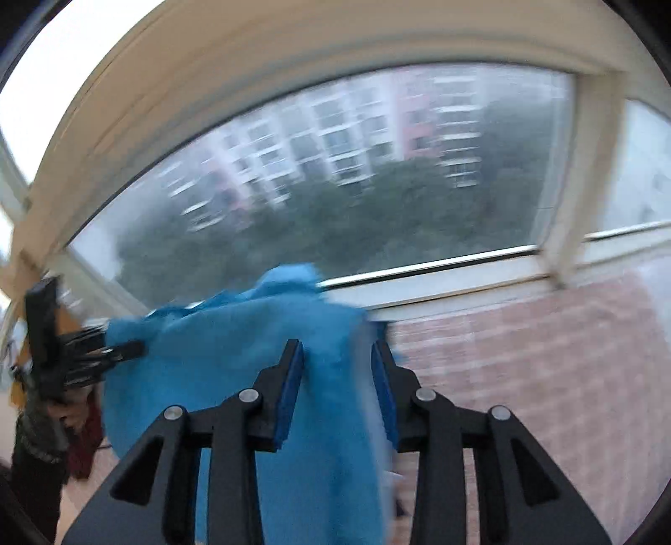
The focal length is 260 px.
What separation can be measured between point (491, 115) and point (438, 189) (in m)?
0.13

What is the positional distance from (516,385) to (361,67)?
0.39 m

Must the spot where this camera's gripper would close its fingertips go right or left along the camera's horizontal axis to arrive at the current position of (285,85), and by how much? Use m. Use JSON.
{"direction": "left", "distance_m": 0.052}

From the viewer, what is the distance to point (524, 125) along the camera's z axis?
8.71 inches

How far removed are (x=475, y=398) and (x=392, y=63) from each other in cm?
37.4

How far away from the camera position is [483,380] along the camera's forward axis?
0.25 m

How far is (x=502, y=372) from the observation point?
9.80 inches

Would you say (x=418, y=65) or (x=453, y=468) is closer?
(x=453, y=468)

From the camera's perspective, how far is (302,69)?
19.0cm

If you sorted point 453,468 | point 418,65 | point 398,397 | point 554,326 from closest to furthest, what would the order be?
1. point 453,468
2. point 398,397
3. point 418,65
4. point 554,326

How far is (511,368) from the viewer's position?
247mm

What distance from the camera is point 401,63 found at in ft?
0.61

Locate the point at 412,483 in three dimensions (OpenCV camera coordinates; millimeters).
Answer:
(84, 223, 209)

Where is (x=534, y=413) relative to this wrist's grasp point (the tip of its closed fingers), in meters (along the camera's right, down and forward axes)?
(0.232, 0.120, 0.075)

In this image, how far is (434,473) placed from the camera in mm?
43

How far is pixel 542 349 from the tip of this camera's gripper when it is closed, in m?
0.29

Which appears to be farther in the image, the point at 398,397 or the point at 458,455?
the point at 398,397

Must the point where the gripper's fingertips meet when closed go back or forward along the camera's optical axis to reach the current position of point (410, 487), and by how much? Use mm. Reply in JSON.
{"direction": "forward", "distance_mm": 77}

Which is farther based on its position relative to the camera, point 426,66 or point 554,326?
point 554,326

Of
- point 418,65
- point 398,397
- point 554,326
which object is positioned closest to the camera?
point 398,397

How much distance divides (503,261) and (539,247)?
0.08 metres

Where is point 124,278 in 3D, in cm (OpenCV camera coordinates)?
(-46.7, -0.4, 43.1)

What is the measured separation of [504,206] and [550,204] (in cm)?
8.0

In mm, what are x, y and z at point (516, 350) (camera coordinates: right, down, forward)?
(227, 89, 256)

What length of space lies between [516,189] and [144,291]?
741mm

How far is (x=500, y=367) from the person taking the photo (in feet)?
0.83

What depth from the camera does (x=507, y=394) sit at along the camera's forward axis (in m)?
0.23
